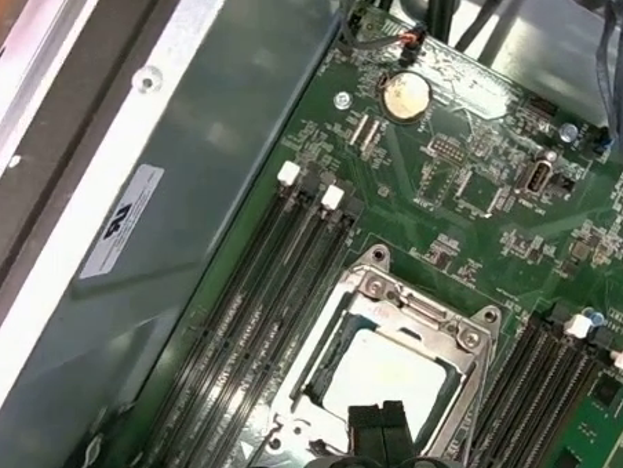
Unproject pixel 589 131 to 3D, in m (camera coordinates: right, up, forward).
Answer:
(0.122, 0.045, 0.231)

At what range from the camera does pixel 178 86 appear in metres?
0.093

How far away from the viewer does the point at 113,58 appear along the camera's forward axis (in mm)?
91

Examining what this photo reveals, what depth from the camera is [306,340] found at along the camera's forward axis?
0.240m

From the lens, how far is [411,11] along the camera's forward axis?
0.826 feet

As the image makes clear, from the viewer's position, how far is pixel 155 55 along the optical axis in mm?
92

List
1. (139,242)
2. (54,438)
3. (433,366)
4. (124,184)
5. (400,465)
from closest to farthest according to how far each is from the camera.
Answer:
1. (124,184)
2. (400,465)
3. (139,242)
4. (54,438)
5. (433,366)

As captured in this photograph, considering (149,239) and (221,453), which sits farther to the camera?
(221,453)

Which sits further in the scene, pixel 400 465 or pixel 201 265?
pixel 201 265

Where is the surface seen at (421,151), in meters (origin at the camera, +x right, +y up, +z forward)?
(0.048, 0.036, 0.237)

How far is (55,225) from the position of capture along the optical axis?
9.4 cm

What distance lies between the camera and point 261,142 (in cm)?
22.5

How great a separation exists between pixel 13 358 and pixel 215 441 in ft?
0.539

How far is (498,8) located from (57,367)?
0.763 ft

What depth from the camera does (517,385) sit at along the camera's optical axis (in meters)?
0.235

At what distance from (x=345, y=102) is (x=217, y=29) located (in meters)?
0.147

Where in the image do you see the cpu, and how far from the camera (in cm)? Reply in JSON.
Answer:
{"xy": [371, 374], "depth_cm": 23.1}

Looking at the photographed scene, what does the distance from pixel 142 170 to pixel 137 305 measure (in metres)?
0.069
